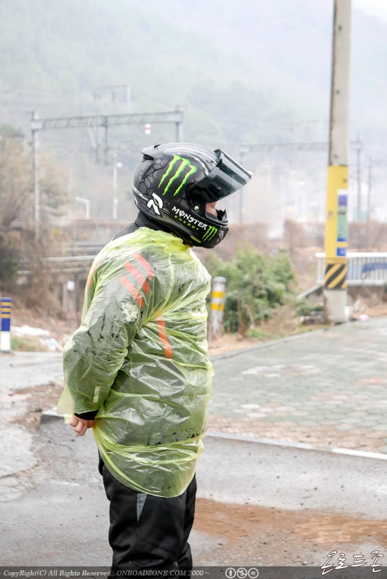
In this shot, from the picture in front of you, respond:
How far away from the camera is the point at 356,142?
154ft

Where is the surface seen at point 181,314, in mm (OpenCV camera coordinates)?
(-45, 94, 2609)

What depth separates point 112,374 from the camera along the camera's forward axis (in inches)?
97.1

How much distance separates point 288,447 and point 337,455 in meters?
0.38

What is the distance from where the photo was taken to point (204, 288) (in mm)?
2768

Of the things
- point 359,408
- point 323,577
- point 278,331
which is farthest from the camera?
point 278,331

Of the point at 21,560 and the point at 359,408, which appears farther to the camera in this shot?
the point at 359,408

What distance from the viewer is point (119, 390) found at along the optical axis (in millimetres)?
2551

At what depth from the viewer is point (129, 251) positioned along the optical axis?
255 cm

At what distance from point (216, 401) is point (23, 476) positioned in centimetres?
240

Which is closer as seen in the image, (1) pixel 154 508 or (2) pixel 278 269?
(1) pixel 154 508

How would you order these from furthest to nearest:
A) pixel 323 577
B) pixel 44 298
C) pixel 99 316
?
pixel 44 298 → pixel 323 577 → pixel 99 316

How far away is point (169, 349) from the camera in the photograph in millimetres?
2566

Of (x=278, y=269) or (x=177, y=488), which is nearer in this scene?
(x=177, y=488)

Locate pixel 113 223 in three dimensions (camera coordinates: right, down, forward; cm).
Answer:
(-528, -435, 4609)

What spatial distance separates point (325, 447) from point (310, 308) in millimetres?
8285

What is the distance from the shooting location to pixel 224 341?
11812 millimetres

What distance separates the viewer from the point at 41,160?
25.8 m

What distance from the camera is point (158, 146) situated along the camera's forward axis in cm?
278

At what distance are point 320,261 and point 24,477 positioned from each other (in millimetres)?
14519

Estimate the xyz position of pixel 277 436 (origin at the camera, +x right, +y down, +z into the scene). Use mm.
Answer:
(670, 1173, 5551)

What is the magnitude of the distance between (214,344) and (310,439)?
20.5 ft

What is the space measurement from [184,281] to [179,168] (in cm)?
43
